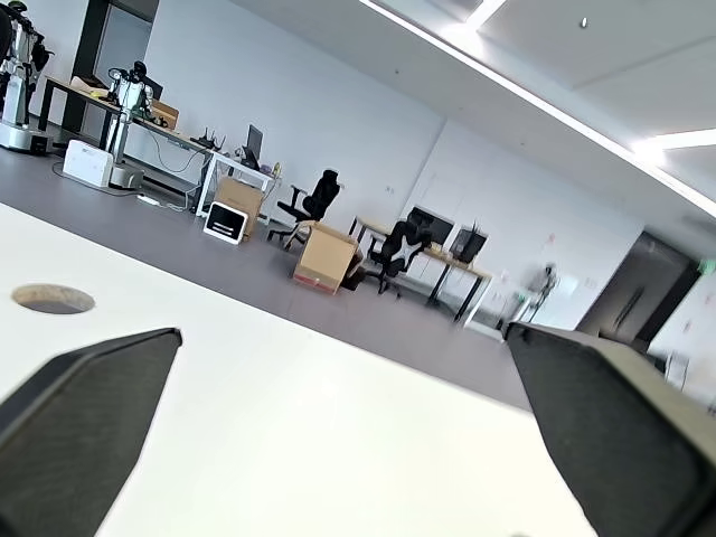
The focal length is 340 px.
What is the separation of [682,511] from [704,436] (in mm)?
10

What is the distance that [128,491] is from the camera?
158 millimetres

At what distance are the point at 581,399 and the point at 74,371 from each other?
3.60 inches

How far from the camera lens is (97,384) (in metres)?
0.063

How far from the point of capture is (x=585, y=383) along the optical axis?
2.54 inches

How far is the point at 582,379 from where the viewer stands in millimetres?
66

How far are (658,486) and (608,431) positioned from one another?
1.1 centimetres

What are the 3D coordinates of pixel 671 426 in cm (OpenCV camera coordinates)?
(4.5, 1.8, 4.7)

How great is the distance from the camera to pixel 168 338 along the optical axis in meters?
0.091

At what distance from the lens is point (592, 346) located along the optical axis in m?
0.065

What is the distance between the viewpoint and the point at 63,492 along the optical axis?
52 mm

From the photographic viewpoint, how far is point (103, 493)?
63mm

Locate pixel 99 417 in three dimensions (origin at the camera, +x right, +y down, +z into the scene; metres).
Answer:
(-0.047, 0.023, 0.063)

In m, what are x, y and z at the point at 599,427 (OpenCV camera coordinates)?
(0.043, 0.023, 0.060)

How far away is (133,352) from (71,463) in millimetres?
26

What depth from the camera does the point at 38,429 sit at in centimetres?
4.8
